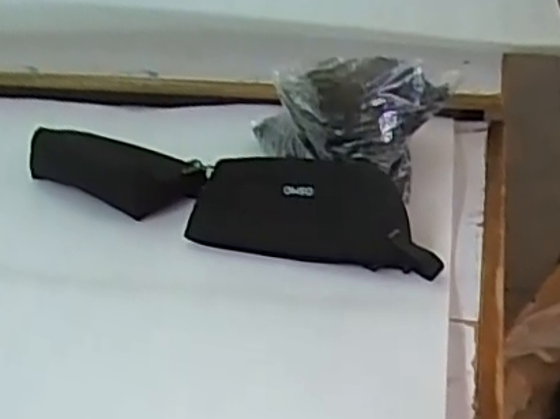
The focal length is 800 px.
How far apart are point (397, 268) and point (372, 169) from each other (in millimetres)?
98

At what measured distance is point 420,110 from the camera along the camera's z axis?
73.6 cm

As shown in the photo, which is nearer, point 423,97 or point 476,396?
point 476,396

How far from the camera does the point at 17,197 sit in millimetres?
779

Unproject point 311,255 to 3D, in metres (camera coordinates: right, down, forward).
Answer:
(0.026, 0.038, 0.669)

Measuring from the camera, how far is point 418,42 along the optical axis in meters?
0.907

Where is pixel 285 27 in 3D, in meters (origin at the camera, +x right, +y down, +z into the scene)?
(0.006, -0.200, 0.877)

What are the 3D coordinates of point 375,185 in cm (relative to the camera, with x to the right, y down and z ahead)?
(8.3, -2.1, 69.0)

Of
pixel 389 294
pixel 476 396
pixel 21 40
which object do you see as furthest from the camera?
pixel 21 40

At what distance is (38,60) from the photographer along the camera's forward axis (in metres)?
1.018

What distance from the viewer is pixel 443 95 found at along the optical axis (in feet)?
2.464

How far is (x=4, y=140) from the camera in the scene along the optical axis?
0.861m

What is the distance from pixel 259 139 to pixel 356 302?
0.253 meters

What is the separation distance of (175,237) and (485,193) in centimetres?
29.1

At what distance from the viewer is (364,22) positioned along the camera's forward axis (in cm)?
85.6

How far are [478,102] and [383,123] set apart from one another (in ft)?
0.667

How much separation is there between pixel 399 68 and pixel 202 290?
0.279 m

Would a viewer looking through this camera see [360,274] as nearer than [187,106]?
Yes

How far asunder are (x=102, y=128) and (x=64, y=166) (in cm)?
10.8

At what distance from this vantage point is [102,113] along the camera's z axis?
89.1 centimetres

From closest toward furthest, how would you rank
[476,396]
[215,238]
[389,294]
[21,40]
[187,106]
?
[476,396], [389,294], [215,238], [187,106], [21,40]

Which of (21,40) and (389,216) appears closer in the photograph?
(389,216)

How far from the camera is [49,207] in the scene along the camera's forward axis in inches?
30.21
